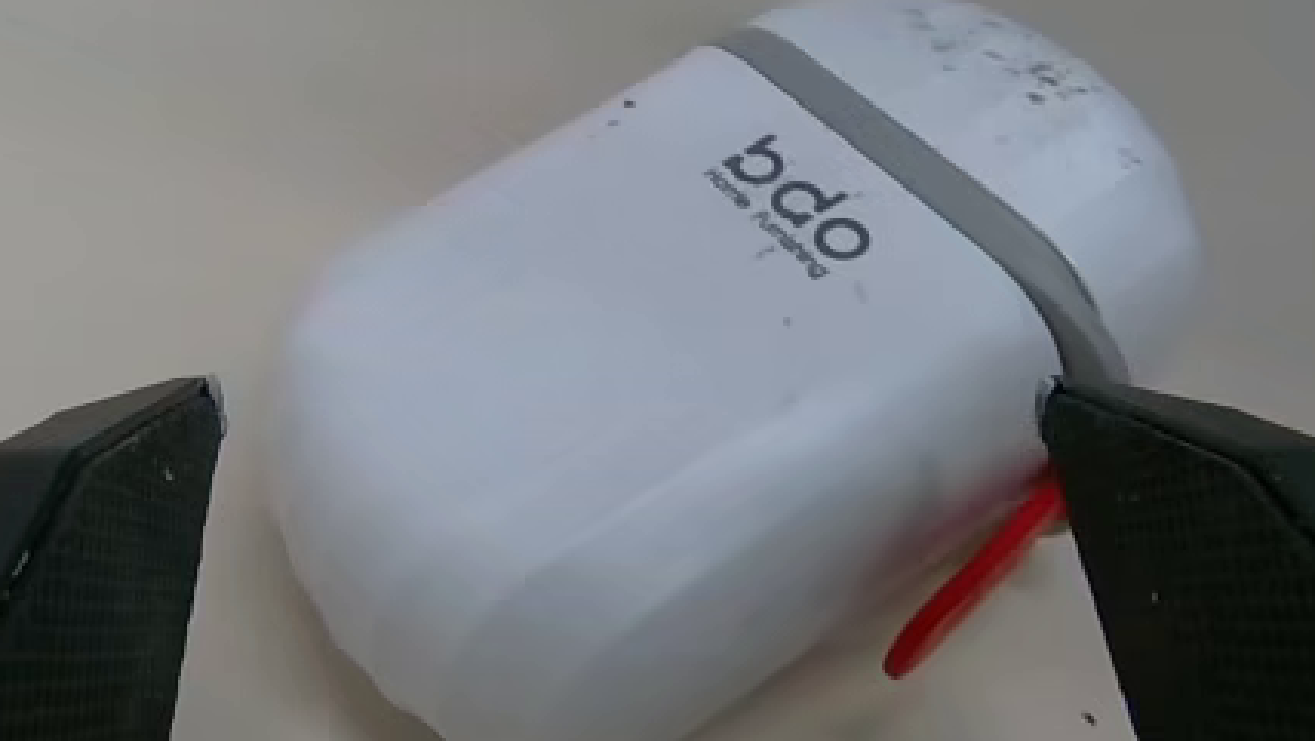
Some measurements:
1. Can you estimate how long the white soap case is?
0.099 m
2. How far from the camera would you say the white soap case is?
0.108 m
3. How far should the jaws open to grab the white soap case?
0.061 m
